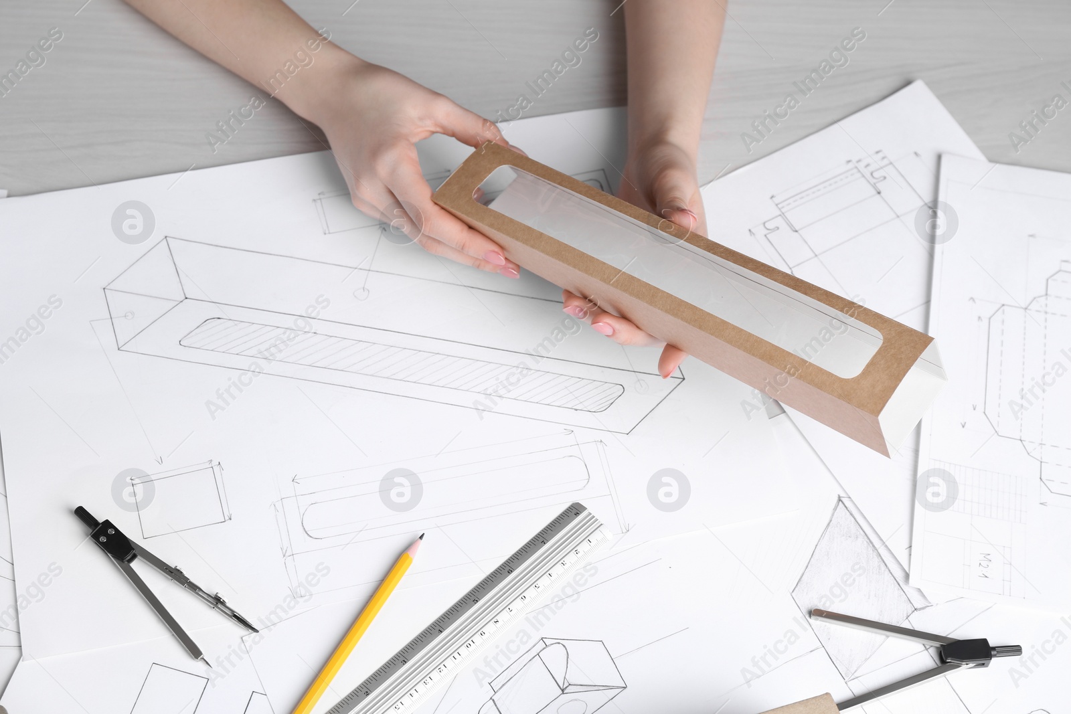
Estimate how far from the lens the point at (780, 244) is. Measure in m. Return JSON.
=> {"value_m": 0.644}
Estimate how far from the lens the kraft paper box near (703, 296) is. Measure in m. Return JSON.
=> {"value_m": 0.471}
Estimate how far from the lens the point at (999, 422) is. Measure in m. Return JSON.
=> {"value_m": 0.585}
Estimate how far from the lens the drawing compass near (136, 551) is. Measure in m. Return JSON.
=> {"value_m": 0.539}
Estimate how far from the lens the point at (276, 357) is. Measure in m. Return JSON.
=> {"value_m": 0.601}
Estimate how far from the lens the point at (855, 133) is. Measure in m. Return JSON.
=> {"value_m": 0.691}
